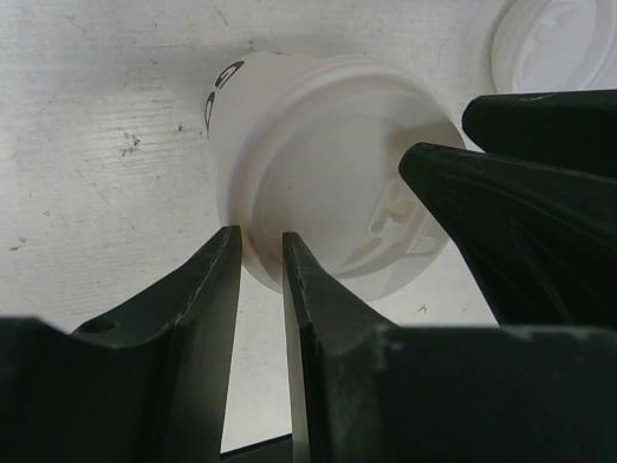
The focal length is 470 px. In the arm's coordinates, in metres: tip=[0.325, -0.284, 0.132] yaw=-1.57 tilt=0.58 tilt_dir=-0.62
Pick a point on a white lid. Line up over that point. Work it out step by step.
White lid: at (559, 37)
Where the gripper would land: (259, 238)
Offset right in the image: about 0.229 m
Offset up in the image: about 0.044 m
Image right, in the arm's axes = (cos(yaw), sin(yaw)) = (cos(-1.57), sin(-1.57)) = (0.001, -1.000)
Image up, in the arm's axes = (-sin(yaw), cos(yaw)) = (1.000, 0.001)
Move = offset right * image right + offset up * image up = 0.229 * (0.001, -1.000) + 0.044 * (1.000, 0.001) = (0.044, -0.229) m
New position = tip + move = (0.325, -0.284) + (0.044, -0.229) = (0.369, -0.513) m
Length of the move = sqrt(0.044^2 + (-0.229)^2) = 0.233 m
Lined up before the move (within 0.02 m)? 0.233 >= 0.02, so no
